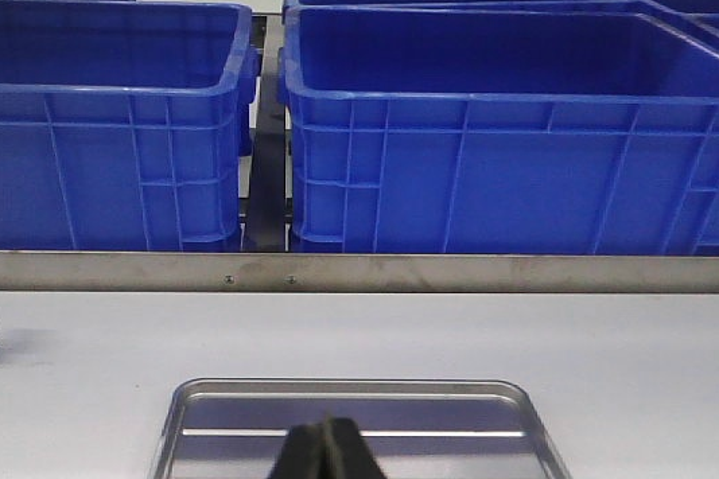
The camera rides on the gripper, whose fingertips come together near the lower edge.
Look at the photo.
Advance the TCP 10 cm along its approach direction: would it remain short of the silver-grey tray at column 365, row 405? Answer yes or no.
Yes

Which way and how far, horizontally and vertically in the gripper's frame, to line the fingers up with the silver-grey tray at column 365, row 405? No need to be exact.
It's 3 cm right and 16 cm down.

